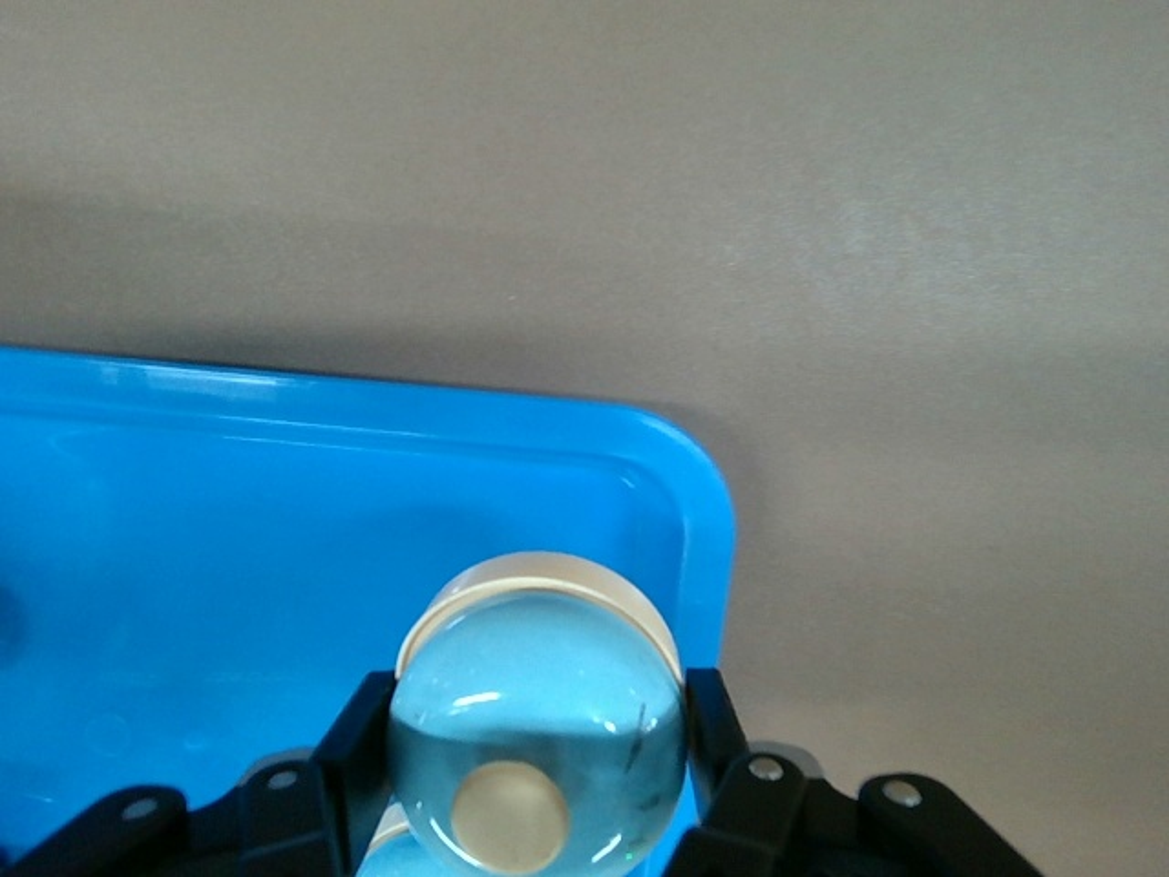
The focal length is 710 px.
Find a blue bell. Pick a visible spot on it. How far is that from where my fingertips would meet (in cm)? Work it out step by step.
Where the fingertips would meet: at (542, 698), depth ≈ 16.4 cm
Blue bell: at (539, 748), depth ≈ 11.7 cm
Ahead = object depth − fingertip depth = 11.7 − 16.4 = -4.7 cm
Right of the fingertips ≈ 0.3 cm
Down from the fingertips ≈ -0.9 cm
Total distance = √(ahead² + right² + down²) = √((-4.7)² + 0.3² + (-0.9)²) = 4.8 cm
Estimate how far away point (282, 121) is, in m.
0.20
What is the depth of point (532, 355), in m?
0.21
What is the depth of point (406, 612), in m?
0.23
